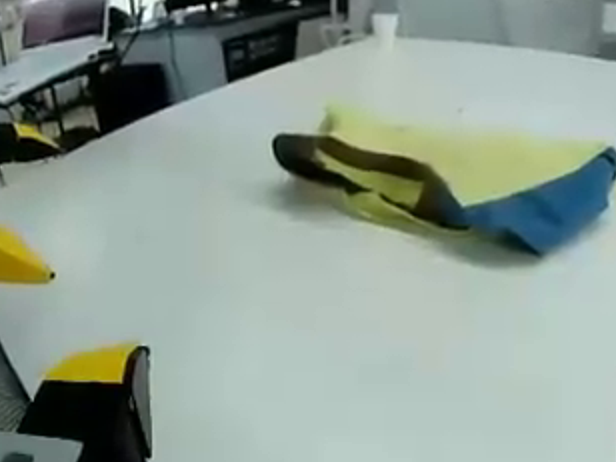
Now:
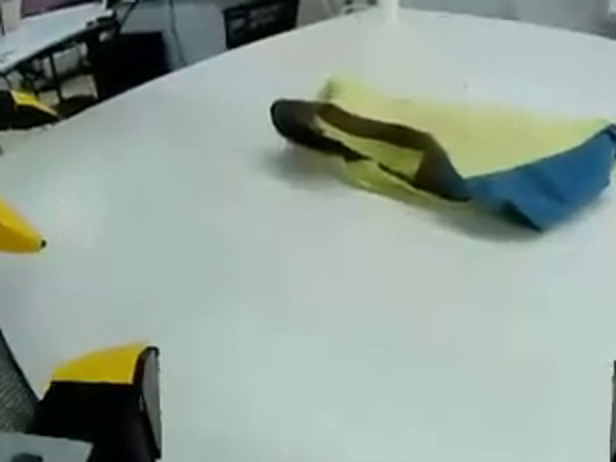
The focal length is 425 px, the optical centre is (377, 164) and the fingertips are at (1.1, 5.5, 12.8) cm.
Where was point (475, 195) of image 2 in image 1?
[474, 223]
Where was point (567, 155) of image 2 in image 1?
[564, 179]
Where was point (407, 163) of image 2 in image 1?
[407, 193]
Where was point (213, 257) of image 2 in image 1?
[215, 287]
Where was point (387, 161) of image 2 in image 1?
[387, 191]
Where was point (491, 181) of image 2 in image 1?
[490, 208]
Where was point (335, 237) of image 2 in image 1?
[336, 267]
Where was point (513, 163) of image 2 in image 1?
[511, 189]
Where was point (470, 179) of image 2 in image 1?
[469, 208]
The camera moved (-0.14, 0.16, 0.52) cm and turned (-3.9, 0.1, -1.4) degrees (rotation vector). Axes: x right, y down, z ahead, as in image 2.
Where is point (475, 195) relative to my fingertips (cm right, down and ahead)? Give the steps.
In image 1: (474, 223)
Lens distortion: small
Corrected for the turn = (474, 223) rotated by (3.9, -0.1, 1.4) degrees = (471, 196)
Shift in x = 471 - 475 = -4 px, too small to triangulate
Estimated depth ~ 30.0 cm
Right of the camera = (x - centre x) * depth / focal length = (475 - 377) * 30.0 / 425 = 6.9 cm
Down from the camera = (y - centre y) * depth / focal length = (195 - 164) * 30.0 / 425 = 2.2 cm
Offset = (right, down, depth) - fingertips = (6.9, 2.2, 30.0) - (1.1, 5.5, 12.8) = (5.8, -3.3, 17.2) cm
Between the fingers? no
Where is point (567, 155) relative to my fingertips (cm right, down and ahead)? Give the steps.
In image 1: (564, 179)
Lens distortion: too large to triangulate
Estimated depth ~ 34.1 cm
Right of the camera ~ 16.4 cm
Down from the camera ~ -0.8 cm
Offset = (right, down, depth) - fingertips = (16.4, -0.8, 34.1) - (1.1, 5.5, 12.8) = (15.3, -6.3, 21.3) cm
Between the fingers? no
